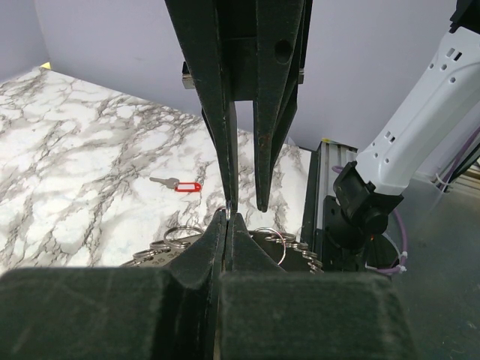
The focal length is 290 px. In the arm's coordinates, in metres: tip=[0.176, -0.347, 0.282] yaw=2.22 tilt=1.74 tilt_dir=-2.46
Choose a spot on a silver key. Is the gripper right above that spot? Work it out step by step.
Silver key: at (170, 183)
Where the gripper would land: below the image
Gap right in the image ≈ -0.076 m
Gap up in the image ≈ 0.301 m
Image right, in the arm's axes = (cos(yaw), sin(yaw)) = (cos(2.22), sin(2.22)) = (-0.605, 0.797)
Image up, in the arm's axes = (-sin(yaw), cos(yaw)) = (-0.797, -0.605)
Move = gap right × image right + gap up × image up = -0.076 × (-0.605, 0.797) + 0.301 × (-0.797, -0.605) = (-0.194, -0.243) m
Goal = tip + move = (0.176, -0.347) + (-0.194, -0.243) = (-0.018, -0.590) m
Length of the move = √((-0.194)² + (-0.243)²) = 0.311 m
Lined up (within 0.02 m)? 0.311 ≥ 0.02, so no
